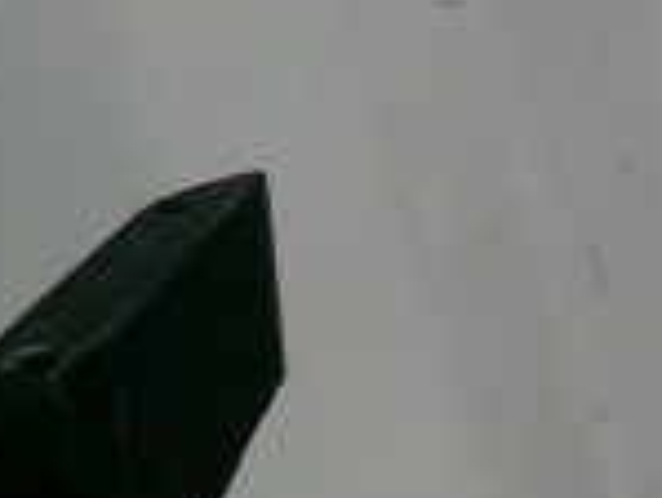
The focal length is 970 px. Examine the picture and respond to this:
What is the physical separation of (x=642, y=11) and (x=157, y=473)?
24.1 cm

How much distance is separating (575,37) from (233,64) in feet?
0.325

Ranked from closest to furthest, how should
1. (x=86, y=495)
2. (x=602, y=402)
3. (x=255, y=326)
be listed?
(x=86, y=495), (x=255, y=326), (x=602, y=402)

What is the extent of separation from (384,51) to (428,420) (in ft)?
0.345

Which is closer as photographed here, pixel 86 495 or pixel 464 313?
pixel 86 495

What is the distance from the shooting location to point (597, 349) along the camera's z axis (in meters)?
0.270

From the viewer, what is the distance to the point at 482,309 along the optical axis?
0.895ft

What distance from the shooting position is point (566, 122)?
276 millimetres

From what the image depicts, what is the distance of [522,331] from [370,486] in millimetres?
58

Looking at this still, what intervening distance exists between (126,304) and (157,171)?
207 mm

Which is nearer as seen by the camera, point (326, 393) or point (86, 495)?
point (86, 495)

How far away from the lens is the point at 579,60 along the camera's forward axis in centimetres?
27.7

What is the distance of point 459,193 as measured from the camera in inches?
10.86

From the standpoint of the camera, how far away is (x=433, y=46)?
0.280 m

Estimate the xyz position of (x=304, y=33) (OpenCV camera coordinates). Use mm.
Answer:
(-7, -62, 282)

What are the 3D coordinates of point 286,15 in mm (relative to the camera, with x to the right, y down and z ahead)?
(-12, -67, 282)

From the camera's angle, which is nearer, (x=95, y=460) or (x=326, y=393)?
(x=95, y=460)

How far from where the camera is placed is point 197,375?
0.086 m

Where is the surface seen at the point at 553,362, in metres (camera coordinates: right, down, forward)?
(0.063, 0.032, 0.271)

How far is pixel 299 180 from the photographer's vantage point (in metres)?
0.278

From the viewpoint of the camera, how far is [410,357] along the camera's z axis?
273 mm

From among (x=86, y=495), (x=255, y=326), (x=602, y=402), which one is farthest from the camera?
(x=602, y=402)
